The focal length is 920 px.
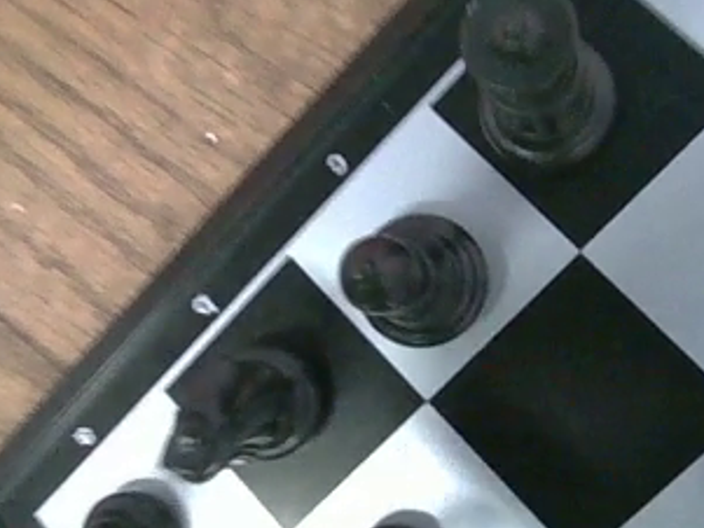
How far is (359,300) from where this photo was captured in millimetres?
110

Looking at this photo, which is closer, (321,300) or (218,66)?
(321,300)

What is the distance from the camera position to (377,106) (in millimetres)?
142

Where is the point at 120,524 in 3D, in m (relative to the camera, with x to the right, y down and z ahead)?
(-0.037, 0.041, 0.143)

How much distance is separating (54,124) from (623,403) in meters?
0.118

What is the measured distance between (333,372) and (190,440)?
32 millimetres

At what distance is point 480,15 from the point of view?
0.099 m

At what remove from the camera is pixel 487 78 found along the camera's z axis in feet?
0.326

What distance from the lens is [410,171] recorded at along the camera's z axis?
0.460 feet

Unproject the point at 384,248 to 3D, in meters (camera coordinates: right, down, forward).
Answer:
(0.004, -0.002, 0.110)

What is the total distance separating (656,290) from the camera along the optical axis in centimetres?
12.9

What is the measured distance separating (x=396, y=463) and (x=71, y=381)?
0.059m

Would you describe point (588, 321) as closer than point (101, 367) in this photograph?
Yes

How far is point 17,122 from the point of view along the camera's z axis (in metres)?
0.181

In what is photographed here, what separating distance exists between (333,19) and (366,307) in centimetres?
7.2

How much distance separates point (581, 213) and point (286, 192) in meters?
0.046

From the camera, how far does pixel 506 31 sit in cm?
9.8

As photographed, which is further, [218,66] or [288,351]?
[218,66]

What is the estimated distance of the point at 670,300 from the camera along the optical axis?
5.05 inches

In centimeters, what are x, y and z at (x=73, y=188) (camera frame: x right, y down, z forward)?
(-5.4, -1.5, 17.7)

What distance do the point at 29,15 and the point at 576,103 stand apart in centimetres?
11.9
